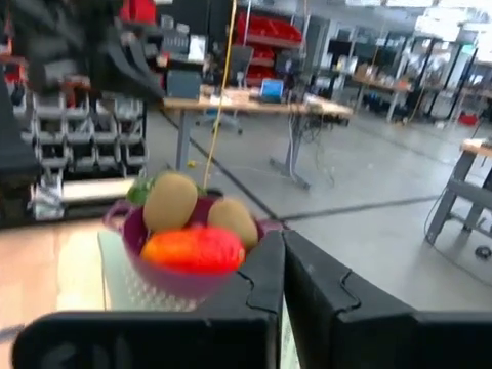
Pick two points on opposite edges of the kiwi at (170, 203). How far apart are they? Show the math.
Physical size ≈ 5.3 cm
Endpoints: (148, 194), (191, 213)
Size in the image = √((191 − 148)² + (213 − 194)²) = 47 px
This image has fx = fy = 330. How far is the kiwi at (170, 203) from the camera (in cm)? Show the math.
Depth = focal length × physical size / size in the image = 330 × 5.3 / 47 = 37.2 cm
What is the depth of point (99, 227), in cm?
70.0
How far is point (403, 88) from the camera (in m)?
5.965
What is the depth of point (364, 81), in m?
5.906
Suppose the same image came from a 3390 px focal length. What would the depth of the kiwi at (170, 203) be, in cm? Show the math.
Depth = focal length × physical size / size in the image = 3390 × 5.3 / 47 = 382.3 cm
